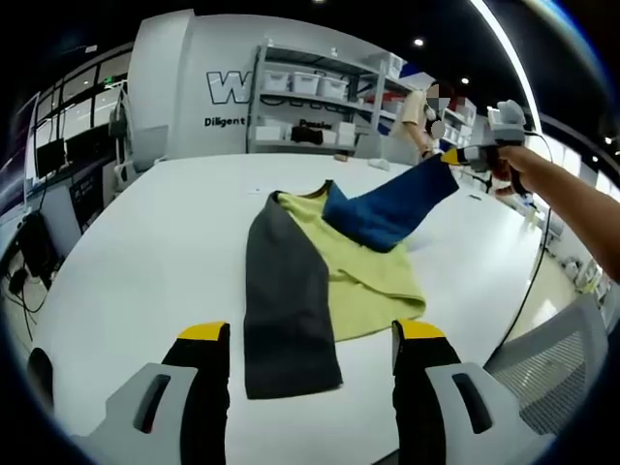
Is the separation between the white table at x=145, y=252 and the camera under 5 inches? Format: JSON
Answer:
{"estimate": false}
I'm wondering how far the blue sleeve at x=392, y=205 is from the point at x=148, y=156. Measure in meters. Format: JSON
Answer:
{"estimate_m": 2.319}
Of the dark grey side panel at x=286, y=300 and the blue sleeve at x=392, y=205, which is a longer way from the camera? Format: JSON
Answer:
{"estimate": "blue sleeve"}
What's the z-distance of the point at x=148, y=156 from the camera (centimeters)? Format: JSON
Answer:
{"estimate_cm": 151.1}
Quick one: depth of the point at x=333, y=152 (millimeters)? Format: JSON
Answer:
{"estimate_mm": 2704}
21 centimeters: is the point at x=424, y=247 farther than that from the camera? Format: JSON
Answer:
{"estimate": true}
